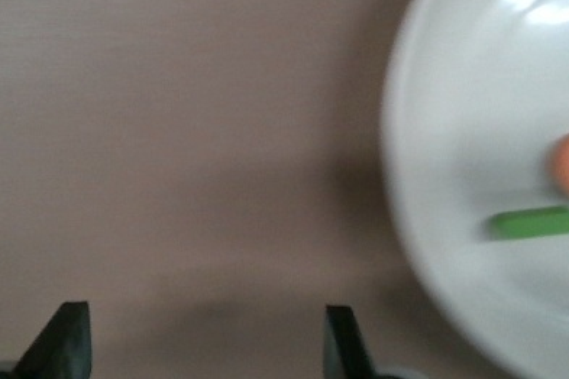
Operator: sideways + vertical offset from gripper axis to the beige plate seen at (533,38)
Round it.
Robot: right: 5 inches, then up: 3 inches
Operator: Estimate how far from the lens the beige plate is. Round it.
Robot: 8 inches
